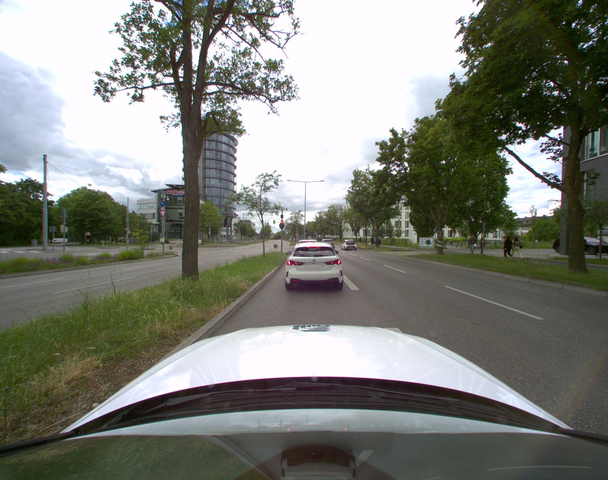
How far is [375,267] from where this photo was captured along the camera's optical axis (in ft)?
40.2

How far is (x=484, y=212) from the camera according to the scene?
98.0 feet

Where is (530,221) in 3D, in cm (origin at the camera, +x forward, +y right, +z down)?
(3125, 3057, -238)

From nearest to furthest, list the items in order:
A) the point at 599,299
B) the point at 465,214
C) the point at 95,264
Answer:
1. the point at 599,299
2. the point at 95,264
3. the point at 465,214

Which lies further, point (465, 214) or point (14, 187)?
point (14, 187)

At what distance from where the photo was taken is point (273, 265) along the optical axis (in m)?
11.6

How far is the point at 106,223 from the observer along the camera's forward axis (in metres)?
47.4

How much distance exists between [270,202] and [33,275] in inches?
494

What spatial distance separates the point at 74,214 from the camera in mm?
45943

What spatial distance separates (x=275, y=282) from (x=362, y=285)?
312 cm

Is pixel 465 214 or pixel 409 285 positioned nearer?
pixel 409 285

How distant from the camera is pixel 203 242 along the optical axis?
5634 centimetres

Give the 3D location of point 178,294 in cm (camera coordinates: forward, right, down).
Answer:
(502, -286, 122)

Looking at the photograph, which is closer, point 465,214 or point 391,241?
point 465,214

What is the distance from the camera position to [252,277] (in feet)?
26.9

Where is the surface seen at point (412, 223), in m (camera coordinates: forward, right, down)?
(32.91, 15.07, -2.23)

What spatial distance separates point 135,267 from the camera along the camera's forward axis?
13.9 metres

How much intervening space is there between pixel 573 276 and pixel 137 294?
12.1m

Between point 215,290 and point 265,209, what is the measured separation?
9287 millimetres

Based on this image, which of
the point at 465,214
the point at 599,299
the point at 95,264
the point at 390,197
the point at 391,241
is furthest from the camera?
the point at 391,241

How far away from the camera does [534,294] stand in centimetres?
614

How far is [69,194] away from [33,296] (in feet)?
236

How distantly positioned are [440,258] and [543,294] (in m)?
8.17
